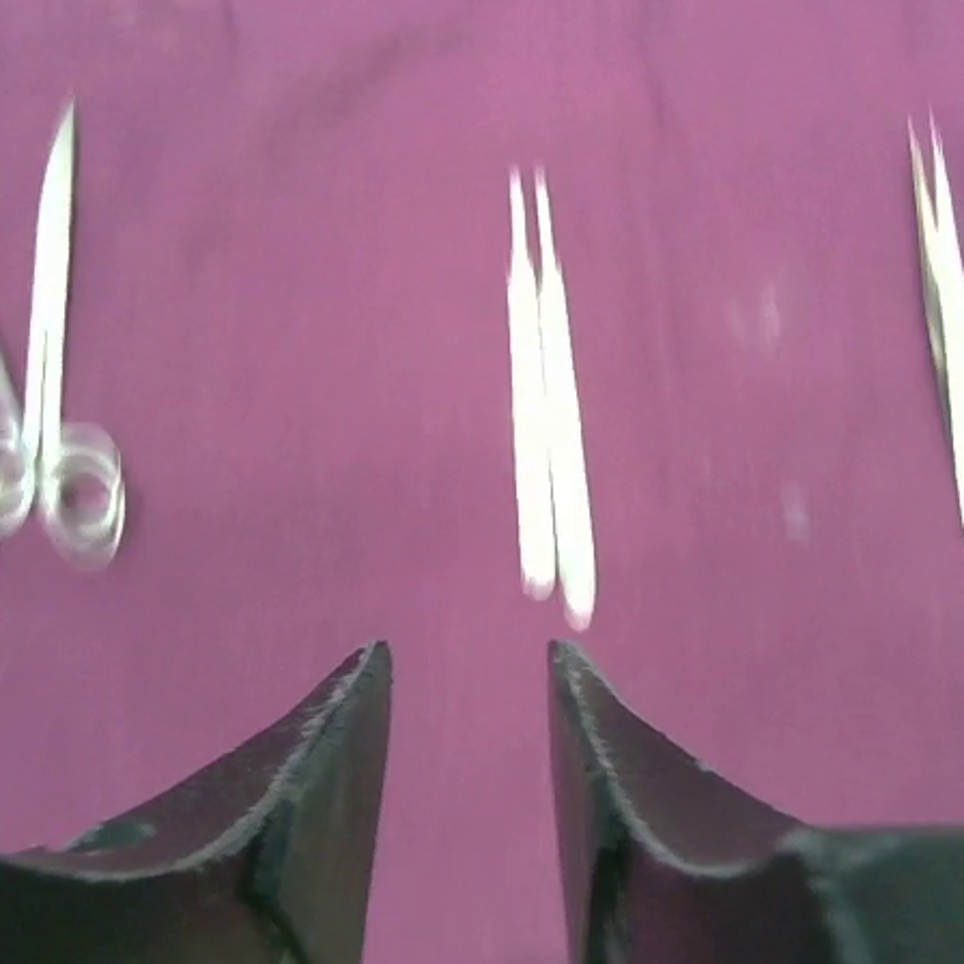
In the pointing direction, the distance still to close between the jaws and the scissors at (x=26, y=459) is 111 mm.
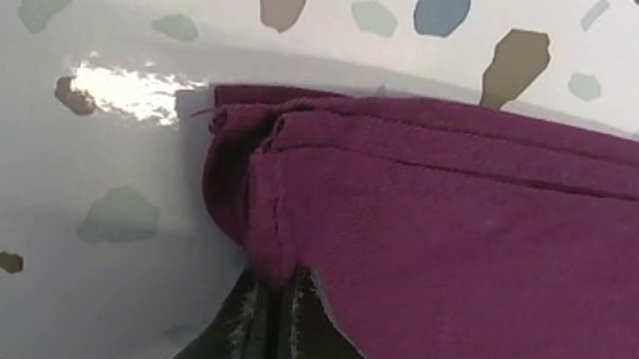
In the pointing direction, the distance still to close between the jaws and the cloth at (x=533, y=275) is 16 mm.
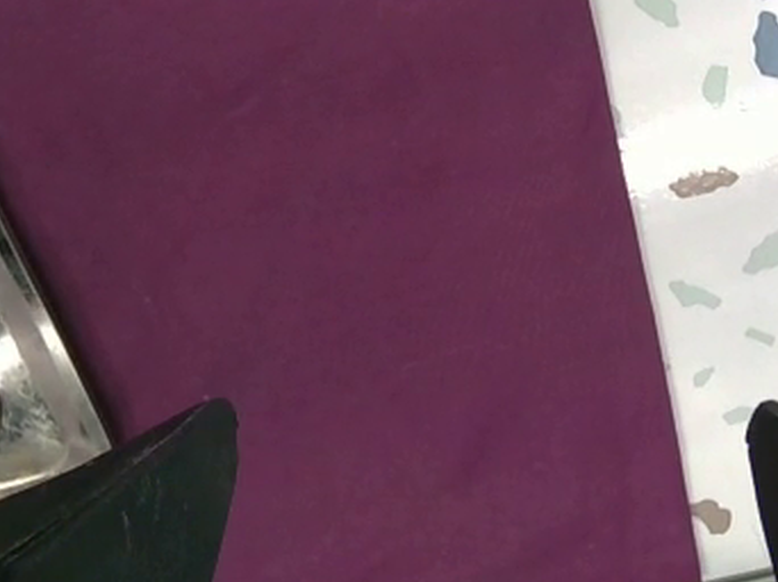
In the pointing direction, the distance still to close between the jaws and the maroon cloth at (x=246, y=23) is 149 mm.
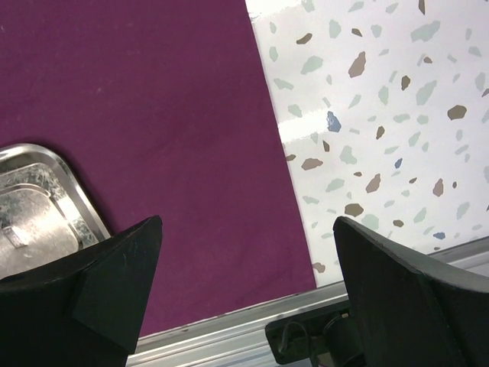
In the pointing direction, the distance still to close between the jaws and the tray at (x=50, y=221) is 79 mm.
